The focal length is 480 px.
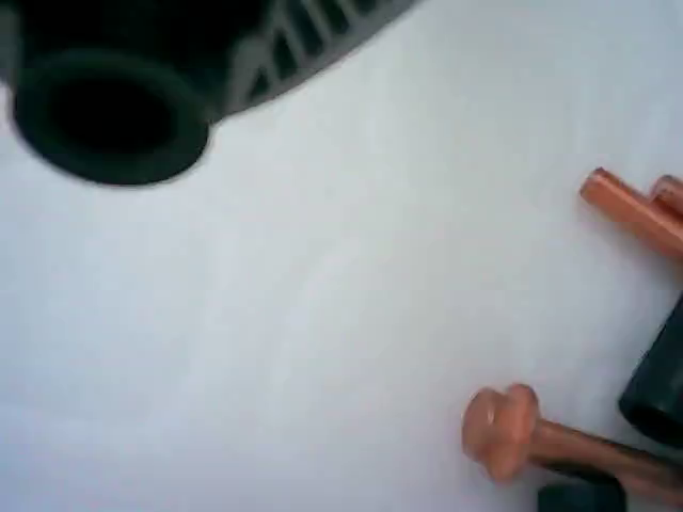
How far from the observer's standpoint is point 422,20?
21.6 centimetres

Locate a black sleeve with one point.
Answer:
[108,112]
